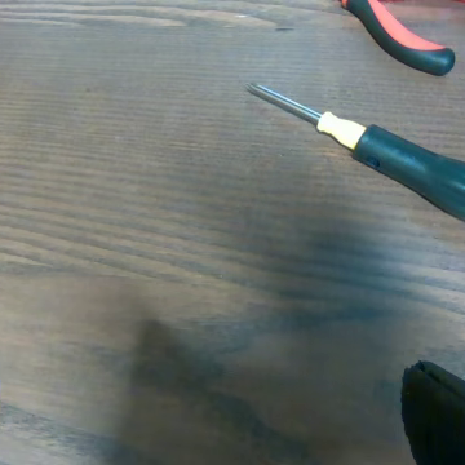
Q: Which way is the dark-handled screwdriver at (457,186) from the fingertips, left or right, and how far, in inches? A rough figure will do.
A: The left/right gap between the gripper fingers and the dark-handled screwdriver at (457,186) measures 4 inches to the right.
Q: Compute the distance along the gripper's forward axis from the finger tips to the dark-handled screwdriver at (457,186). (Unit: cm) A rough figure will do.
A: The fingertips would draw level with the dark-handled screwdriver at (457,186) after a forward move of 10 centimetres.
